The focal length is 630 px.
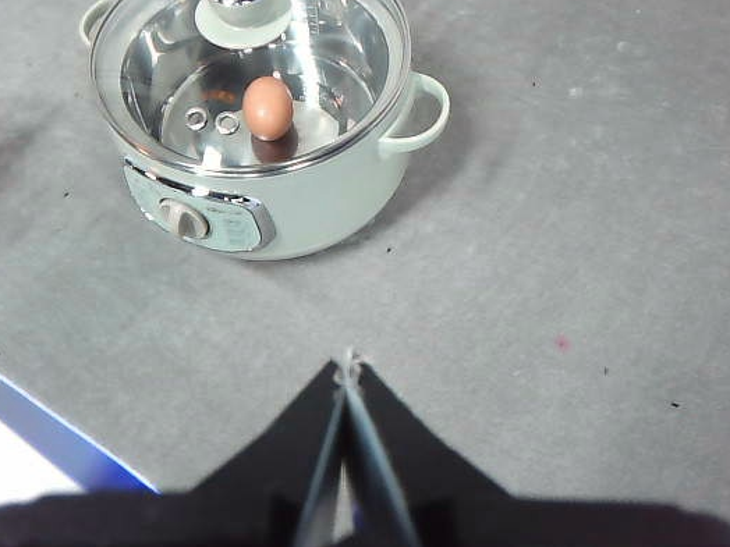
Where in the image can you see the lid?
[251,53]

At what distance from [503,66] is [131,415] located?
0.471 metres

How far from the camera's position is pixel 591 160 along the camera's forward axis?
57.4 cm

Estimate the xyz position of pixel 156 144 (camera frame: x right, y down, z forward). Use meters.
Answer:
(-0.147, -0.091, 0.438)

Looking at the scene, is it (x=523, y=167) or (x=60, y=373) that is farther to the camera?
(x=523, y=167)

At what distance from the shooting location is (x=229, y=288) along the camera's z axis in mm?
521

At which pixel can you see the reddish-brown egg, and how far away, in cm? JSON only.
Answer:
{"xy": [268, 106], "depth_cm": 49.0}

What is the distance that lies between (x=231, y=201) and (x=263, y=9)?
0.132m

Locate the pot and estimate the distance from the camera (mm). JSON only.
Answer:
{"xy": [261, 187], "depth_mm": 423}

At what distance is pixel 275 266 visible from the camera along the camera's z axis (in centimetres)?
53.0

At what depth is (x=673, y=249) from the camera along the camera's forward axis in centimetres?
53.1

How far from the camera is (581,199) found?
1.822 feet

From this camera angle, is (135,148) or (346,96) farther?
(346,96)

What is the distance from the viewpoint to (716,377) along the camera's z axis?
482mm

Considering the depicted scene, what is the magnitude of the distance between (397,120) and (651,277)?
24.8cm

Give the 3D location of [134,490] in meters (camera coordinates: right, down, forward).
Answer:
(-0.164, 0.155, 0.451)

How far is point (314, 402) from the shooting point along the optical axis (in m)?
0.106

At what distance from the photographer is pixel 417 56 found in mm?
637

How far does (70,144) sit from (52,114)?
44 millimetres

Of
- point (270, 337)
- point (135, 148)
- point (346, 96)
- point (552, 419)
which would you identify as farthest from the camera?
point (346, 96)
